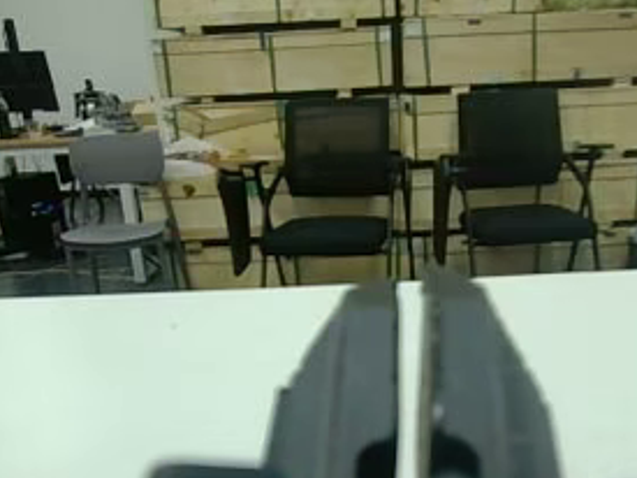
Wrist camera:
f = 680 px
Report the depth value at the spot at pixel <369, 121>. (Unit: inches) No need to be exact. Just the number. 108
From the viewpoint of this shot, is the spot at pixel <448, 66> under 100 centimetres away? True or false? False
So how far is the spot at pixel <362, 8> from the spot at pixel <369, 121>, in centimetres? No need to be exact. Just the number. 56
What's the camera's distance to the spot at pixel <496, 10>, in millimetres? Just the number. 2885
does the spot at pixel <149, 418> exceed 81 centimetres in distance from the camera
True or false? False
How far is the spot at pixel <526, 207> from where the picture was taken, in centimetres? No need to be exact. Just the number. 254
